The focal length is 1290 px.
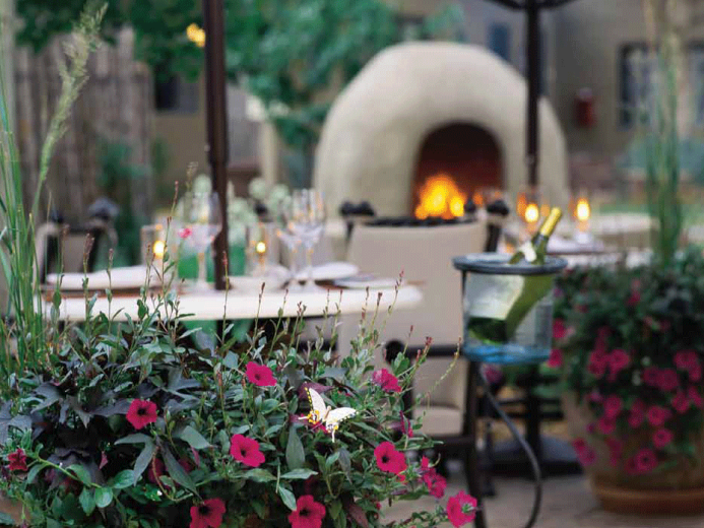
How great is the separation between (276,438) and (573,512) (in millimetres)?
2491

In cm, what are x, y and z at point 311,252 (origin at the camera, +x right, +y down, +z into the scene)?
(-11, -3, 345)

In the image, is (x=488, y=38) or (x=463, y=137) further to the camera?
(x=488, y=38)

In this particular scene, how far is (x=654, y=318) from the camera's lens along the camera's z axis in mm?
3900

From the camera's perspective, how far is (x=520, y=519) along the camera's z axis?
407 cm

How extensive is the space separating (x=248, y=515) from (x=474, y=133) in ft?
25.9

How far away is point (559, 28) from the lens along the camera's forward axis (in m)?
19.7

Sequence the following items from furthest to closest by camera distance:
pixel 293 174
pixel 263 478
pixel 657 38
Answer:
1. pixel 293 174
2. pixel 657 38
3. pixel 263 478

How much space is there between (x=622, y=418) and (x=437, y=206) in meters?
4.44

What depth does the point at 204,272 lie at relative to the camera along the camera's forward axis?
3425 mm

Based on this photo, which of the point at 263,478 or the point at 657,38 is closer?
the point at 263,478

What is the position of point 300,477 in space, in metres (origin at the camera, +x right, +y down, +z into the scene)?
(-0.07, 0.29, 1.75)

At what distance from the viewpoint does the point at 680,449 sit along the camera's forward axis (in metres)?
3.89

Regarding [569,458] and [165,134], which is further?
[165,134]

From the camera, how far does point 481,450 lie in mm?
4835

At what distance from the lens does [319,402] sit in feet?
6.10

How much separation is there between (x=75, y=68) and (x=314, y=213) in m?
1.30

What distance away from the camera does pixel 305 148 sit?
12.8 meters

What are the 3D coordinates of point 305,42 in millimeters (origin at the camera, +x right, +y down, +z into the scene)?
(-429, -2037, 11865)

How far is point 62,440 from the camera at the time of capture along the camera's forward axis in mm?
1808

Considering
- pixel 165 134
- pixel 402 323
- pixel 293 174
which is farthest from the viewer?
pixel 165 134

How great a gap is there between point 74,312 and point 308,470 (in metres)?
1.31

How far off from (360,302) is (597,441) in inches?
53.9
